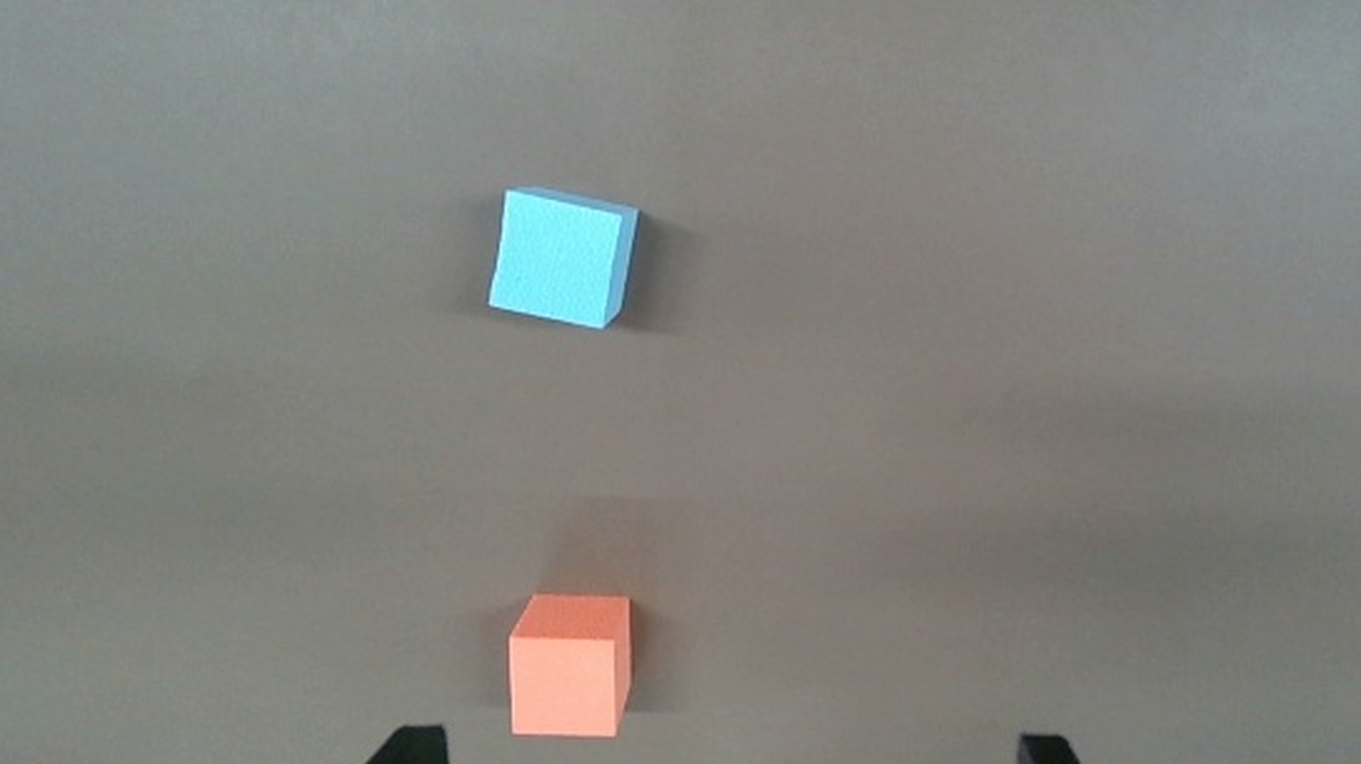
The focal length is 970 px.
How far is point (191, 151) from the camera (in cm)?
53.3
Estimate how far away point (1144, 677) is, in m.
0.637
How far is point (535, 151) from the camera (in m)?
0.540
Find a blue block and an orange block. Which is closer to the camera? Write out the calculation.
Blue block: pixel (563, 243), depth ~ 49.5 cm
Orange block: pixel (568, 637), depth ~ 56.4 cm
Depths: 49.5 < 56.4
Closer: blue block
